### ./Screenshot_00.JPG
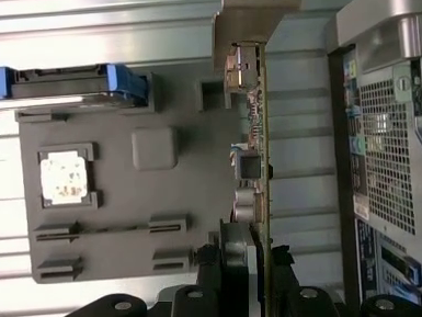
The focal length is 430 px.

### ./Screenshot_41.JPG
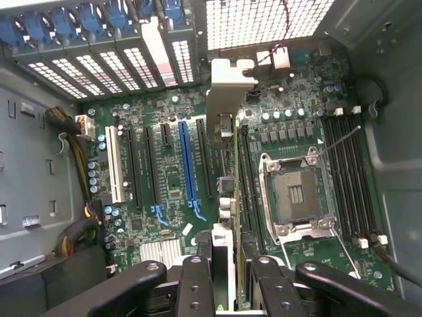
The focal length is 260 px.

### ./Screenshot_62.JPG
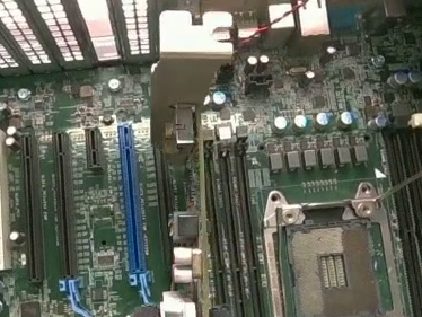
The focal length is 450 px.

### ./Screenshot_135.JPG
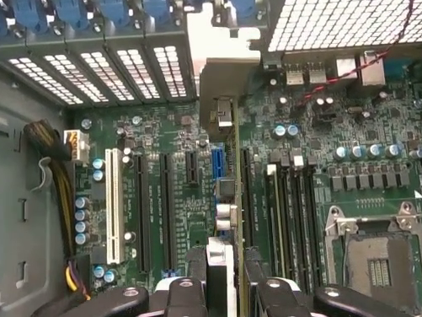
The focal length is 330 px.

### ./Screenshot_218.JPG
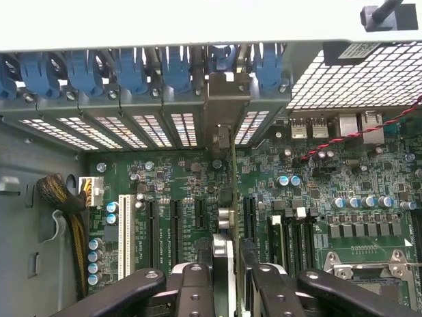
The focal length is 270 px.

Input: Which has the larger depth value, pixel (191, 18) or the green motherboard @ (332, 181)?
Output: green motherboard @ (332, 181)
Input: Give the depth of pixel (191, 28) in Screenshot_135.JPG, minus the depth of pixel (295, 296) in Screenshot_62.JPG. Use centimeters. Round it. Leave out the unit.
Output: -10
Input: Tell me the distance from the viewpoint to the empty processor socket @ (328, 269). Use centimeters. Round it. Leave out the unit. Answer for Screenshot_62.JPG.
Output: 27
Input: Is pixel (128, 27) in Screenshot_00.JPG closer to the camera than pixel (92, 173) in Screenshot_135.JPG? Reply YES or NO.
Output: NO.
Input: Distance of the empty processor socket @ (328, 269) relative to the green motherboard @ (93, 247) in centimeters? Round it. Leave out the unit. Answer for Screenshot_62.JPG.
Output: 14
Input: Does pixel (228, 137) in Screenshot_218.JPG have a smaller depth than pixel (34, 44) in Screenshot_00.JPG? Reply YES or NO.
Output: YES.
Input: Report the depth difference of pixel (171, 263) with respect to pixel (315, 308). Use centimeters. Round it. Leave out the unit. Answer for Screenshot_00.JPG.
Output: 32
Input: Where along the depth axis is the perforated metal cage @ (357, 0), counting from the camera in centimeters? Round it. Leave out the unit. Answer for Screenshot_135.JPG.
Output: 18
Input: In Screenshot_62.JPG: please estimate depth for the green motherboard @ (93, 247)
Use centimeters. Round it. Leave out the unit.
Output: 26
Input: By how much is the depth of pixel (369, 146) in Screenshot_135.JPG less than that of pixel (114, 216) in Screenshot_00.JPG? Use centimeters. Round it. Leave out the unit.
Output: 17
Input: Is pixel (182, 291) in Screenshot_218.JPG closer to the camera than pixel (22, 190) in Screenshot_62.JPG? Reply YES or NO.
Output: YES.
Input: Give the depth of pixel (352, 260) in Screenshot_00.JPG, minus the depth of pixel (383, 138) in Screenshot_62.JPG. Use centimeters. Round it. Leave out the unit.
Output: 13
